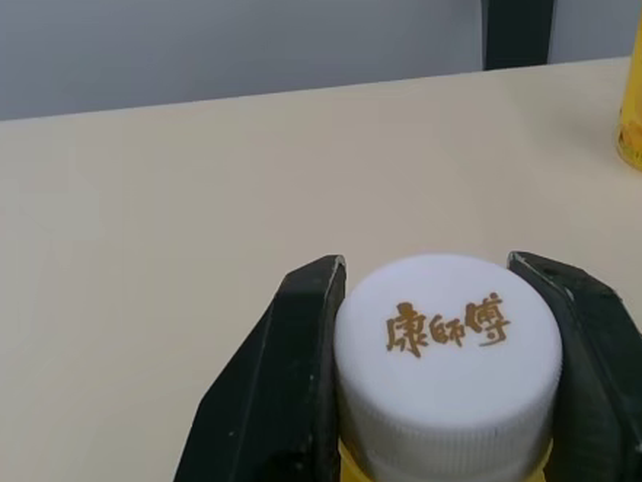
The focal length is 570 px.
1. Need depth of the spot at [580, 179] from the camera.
around 32.9 cm
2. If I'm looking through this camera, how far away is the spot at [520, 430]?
around 6.7 cm
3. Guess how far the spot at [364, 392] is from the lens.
around 7.0 cm
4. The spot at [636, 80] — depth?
around 30.2 cm
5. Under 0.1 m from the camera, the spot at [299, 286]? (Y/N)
Y
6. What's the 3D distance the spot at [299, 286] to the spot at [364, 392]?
around 1.8 cm
